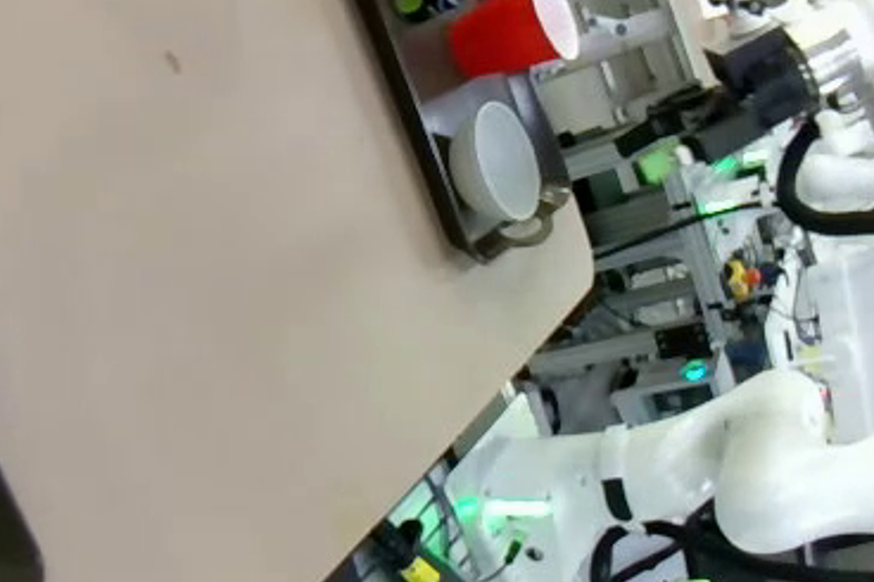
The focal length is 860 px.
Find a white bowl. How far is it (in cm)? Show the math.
Position in the image: (492, 162)
Edges: (480, 110), (507, 220)
Apparent span = sqrt((507 - 480)^2 + (220 - 110)^2) = 113 px
Real span ≈ 11.5 cm
Depth = focal length * real span / apparent span = 860 * 11.5 / 113 = 87.5 cm
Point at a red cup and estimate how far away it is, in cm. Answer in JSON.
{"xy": [521, 27], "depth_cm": 80.2}
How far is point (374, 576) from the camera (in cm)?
91.5
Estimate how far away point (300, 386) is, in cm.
67.4
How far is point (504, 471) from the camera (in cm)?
108.6
